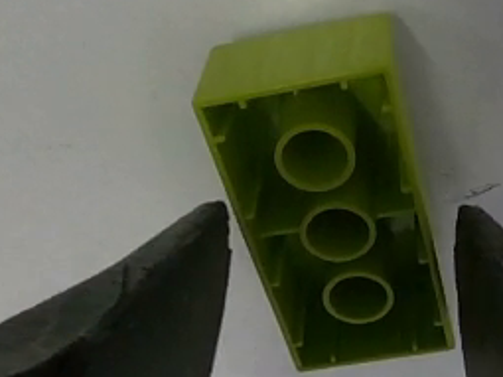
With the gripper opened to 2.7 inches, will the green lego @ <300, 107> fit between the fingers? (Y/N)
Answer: Y
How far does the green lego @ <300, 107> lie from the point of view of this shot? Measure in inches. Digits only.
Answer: 5.0
